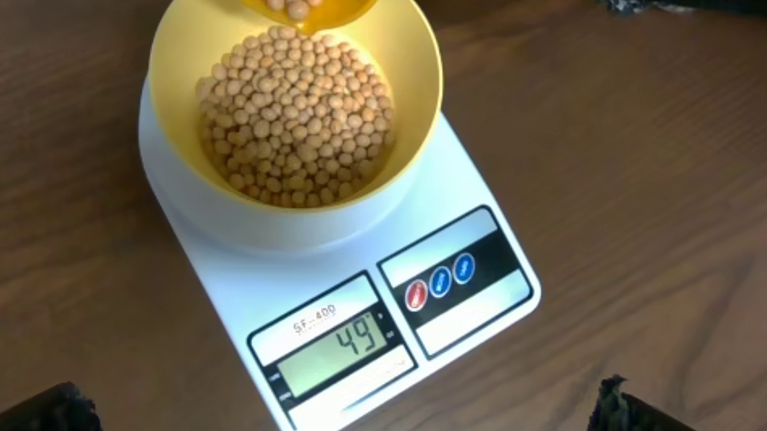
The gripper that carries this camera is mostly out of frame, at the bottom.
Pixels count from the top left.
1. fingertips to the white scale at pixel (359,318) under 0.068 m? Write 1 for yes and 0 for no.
0
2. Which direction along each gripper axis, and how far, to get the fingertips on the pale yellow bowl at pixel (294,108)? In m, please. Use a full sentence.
To land the fingertips on the pale yellow bowl at pixel (294,108), translate the gripper 0.022 m to the left, 0.021 m up and 0.167 m forward.
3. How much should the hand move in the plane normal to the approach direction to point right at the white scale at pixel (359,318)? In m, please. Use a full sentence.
To line the gripper up with the white scale at pixel (359,318) in its own frame, it should move 0.007 m to the right and 0.076 m down.
